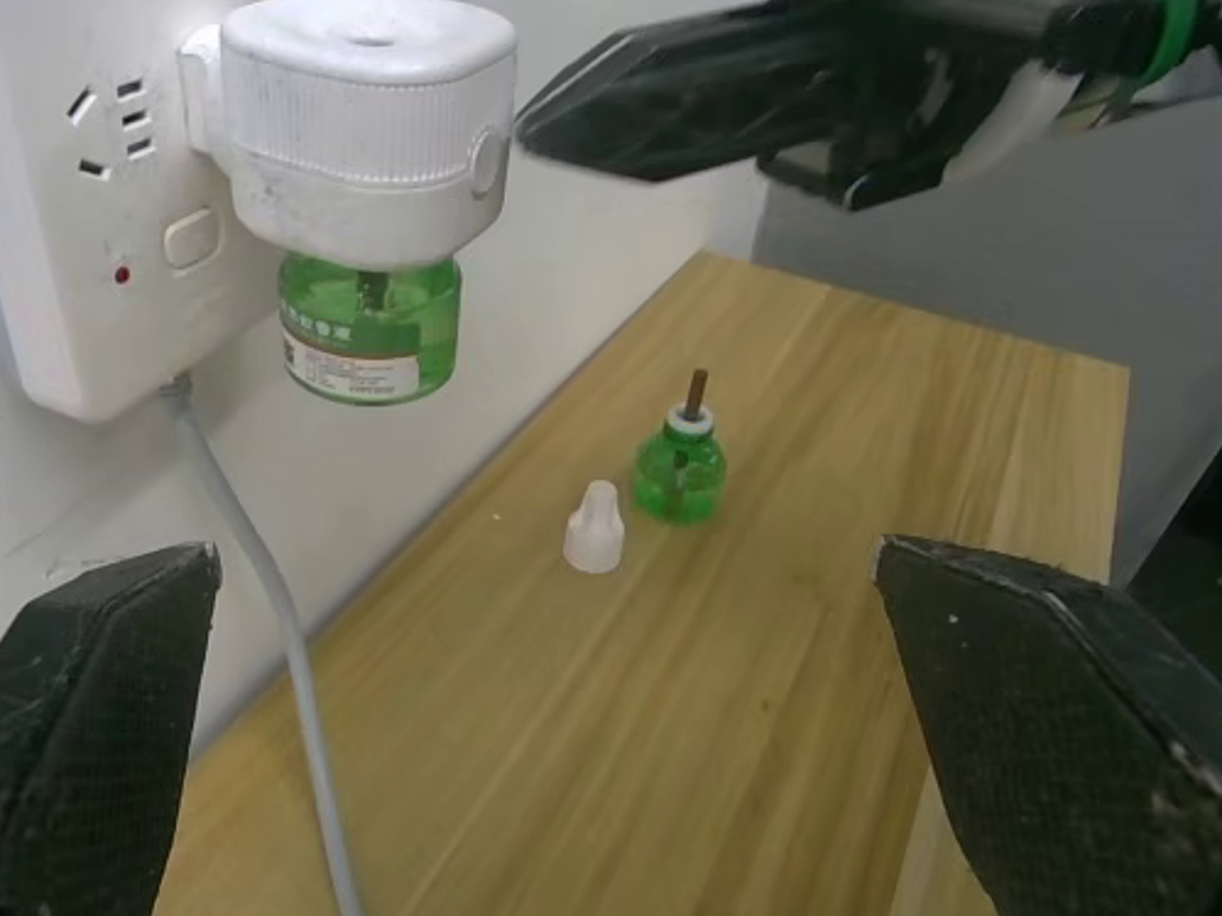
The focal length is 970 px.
Width-wise, the green bottle at pixel (366, 334) comes in at 4 cm.
Of the green bottle at pixel (366, 334) and the small white cap at pixel (596, 532), the lower depth value goes to the green bottle.
The direct distance between the green bottle at pixel (366, 334) and the small white cap at pixel (596, 532) works out to 24 cm.
